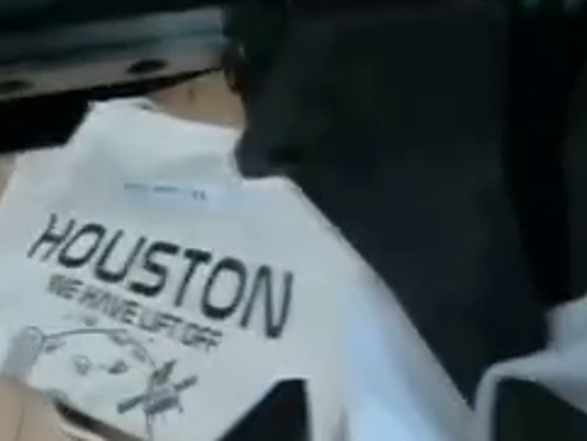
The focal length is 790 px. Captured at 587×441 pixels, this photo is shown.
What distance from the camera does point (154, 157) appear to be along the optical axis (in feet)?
1.412

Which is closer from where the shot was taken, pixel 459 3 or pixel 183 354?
pixel 459 3

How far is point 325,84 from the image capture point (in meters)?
0.118

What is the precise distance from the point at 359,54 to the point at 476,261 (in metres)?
0.036

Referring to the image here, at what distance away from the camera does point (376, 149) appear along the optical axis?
0.415 feet

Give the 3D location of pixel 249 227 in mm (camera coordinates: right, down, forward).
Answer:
(-20, 4, 380)

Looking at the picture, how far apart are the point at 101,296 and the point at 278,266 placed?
11.6cm

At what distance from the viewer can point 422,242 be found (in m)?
0.129

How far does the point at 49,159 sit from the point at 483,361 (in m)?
0.402

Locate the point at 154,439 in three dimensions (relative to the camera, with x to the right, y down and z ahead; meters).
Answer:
(-0.063, 0.101, 0.359)

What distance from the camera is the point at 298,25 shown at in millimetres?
112

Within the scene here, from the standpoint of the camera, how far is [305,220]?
0.358 metres

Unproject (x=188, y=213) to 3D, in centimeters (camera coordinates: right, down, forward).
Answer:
(-5.3, -0.3, 41.2)

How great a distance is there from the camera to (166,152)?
0.425 m

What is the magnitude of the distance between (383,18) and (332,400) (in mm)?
232

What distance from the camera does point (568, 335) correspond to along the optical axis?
4.72 inches

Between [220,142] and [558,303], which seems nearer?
[558,303]

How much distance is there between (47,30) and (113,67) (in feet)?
0.037

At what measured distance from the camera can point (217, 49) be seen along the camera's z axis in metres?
0.131
